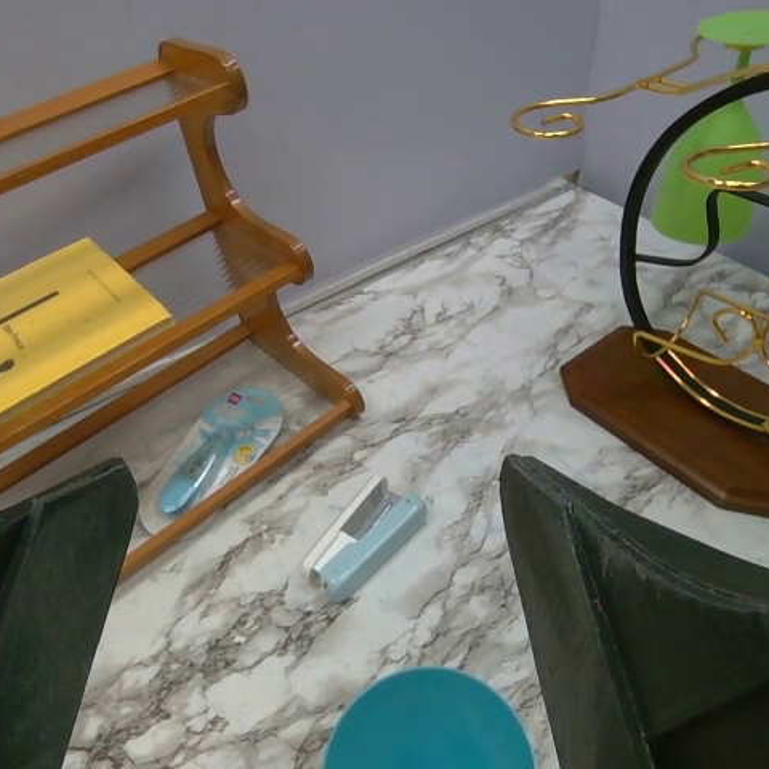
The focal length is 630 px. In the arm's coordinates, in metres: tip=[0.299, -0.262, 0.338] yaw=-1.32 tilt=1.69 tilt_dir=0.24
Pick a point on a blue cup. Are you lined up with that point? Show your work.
Blue cup: pixel (425, 716)
Going straight down, the gripper lands at: (378, 728)
Gap right in the image: about 0.020 m
Gap up in the image: about 0.006 m
Image right, in the arm's axes = (cos(yaw), sin(yaw)) = (cos(-1.32), sin(-1.32)) = (0.248, -0.969)
Image up, in the arm's axes = (-sin(yaw), cos(yaw)) = (0.969, 0.248)
Move = gap right * image right + gap up * image up = 0.020 * (0.248, -0.969) + 0.006 * (0.969, 0.248) = (0.011, -0.018) m
Target = tip + move = (0.299, -0.262) + (0.011, -0.018) = (0.310, -0.280) m
Length of the move = sqrt(0.011^2 + (-0.018)^2) = 0.021 m
Lined up (within 0.02 m)? 0.021 >= 0.02, so no
